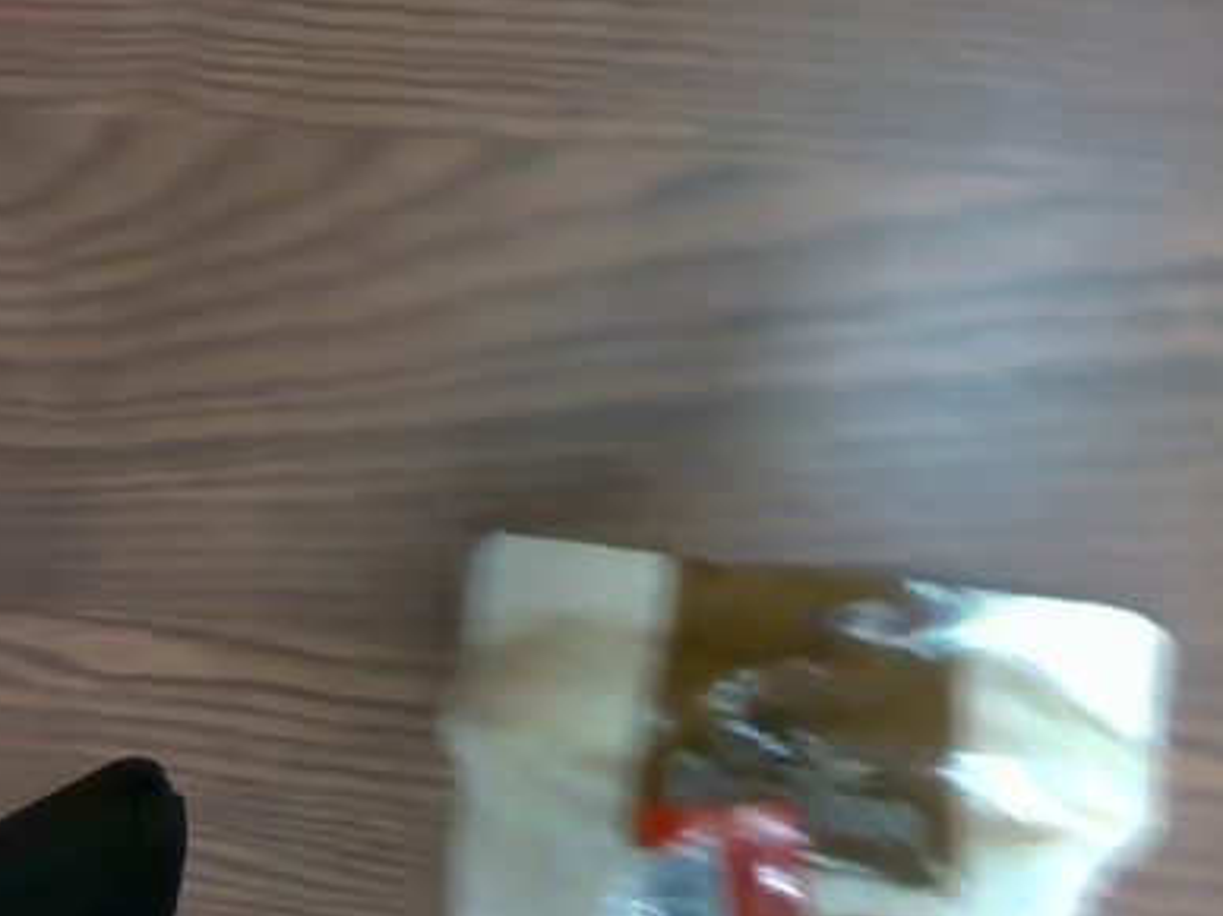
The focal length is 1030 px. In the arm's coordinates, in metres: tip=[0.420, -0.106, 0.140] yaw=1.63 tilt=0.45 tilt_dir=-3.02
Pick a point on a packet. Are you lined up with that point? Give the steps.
Packet: at (810, 800)
Spot straight below the gripper: (725, 603)
Offset right in the image ≈ 0.019 m
Offset up in the image ≈ -0.038 m
Image right, in the arm's axes = (cos(yaw), sin(yaw)) = (cos(1.63), sin(1.63)) = (-0.059, 0.998)
Image up, in the arm's axes = (-sin(yaw), cos(yaw)) = (-0.998, -0.059)
Move = offset right × image right + offset up × image up = 0.019 × (-0.059, 0.998) + (-0.038) × (-0.998, -0.059) = (0.037, 0.021) m
Target = tip + move = (0.420, -0.106) + (0.037, 0.021) = (0.457, -0.085) m
Distance to move = √(0.037² + 0.021²) = 0.043 m
Lined up (within 0.02 m)? 0.043 ≥ 0.02, so no
